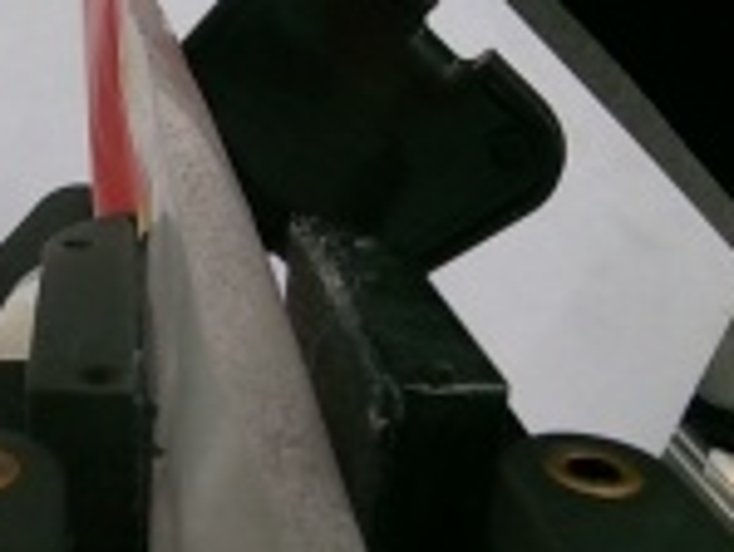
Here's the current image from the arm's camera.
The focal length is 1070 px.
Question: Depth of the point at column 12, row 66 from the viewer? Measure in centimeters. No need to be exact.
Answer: 33 cm

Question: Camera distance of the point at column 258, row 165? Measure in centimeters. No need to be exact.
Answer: 23 cm

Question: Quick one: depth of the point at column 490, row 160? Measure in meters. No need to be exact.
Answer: 0.22 m

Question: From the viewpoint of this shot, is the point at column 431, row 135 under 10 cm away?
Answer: No

